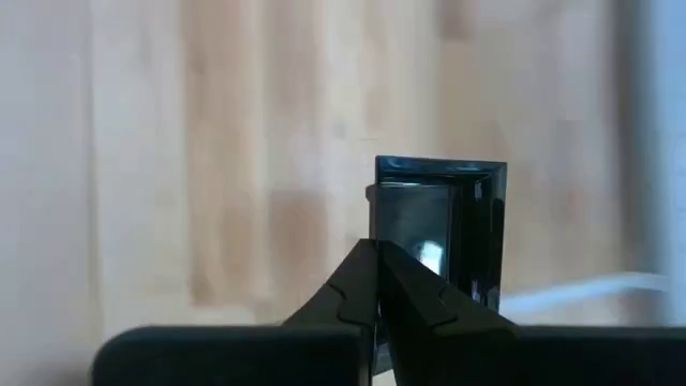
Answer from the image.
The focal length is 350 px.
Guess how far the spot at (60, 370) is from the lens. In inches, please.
About 6.8 inches from the camera.
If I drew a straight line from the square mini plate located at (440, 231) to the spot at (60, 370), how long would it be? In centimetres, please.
Close to 19.7 centimetres.
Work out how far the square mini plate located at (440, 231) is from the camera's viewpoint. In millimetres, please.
Estimated at 122 millimetres.
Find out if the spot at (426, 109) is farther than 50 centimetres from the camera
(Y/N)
N.
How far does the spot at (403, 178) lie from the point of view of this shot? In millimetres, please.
About 113 millimetres.
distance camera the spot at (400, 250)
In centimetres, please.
9.8 centimetres from the camera.
